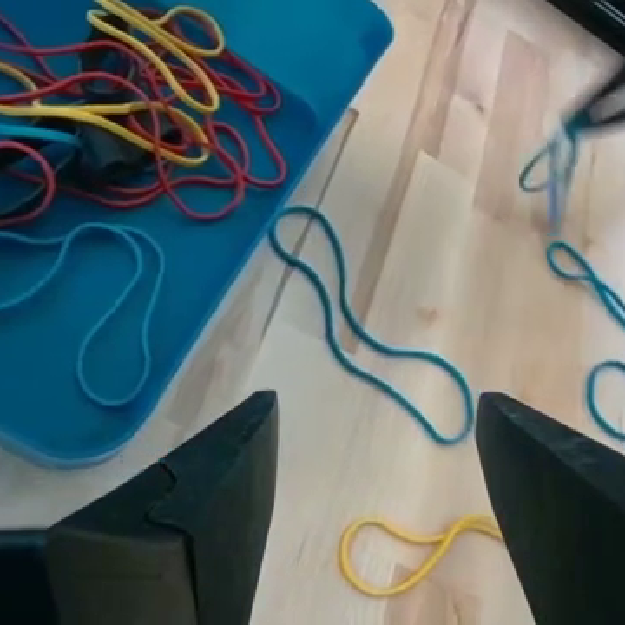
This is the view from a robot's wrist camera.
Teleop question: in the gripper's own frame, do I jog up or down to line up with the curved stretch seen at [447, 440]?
Down.
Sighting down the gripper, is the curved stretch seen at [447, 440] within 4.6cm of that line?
no
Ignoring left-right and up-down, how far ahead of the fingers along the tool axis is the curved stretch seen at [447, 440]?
About 138mm.
